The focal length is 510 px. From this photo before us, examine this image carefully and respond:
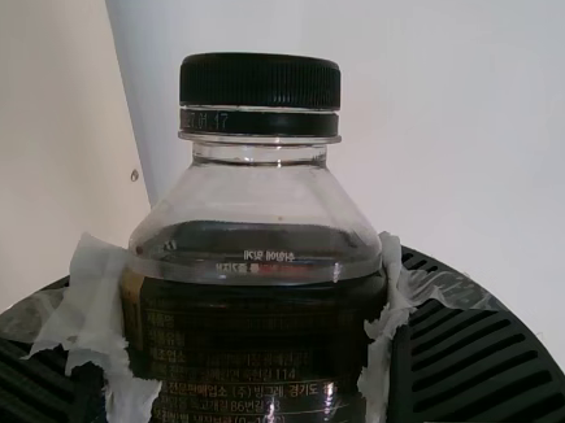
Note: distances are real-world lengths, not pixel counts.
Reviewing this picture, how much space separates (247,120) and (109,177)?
0.51 m

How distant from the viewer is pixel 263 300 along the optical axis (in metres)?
0.09

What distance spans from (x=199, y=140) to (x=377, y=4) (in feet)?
1.23

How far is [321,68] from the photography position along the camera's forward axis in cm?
10.2

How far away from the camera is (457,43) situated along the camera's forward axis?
43.4 cm

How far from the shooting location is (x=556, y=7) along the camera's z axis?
39.5 cm

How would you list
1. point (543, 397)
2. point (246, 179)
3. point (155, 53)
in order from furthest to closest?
1. point (155, 53)
2. point (246, 179)
3. point (543, 397)

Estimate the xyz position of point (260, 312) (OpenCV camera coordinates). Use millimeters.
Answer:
(-4, 18, 90)

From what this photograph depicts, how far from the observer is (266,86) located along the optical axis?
0.323 ft

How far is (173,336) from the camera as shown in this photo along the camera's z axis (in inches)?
3.62

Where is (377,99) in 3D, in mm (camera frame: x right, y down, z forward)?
(91, -107, 490)

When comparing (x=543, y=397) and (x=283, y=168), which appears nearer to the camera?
(x=543, y=397)

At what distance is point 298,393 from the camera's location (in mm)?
93

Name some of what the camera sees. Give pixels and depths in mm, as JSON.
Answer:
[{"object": "black cap", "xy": [259, 82], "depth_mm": 98}]

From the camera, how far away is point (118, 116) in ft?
1.83

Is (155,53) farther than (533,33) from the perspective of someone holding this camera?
Yes
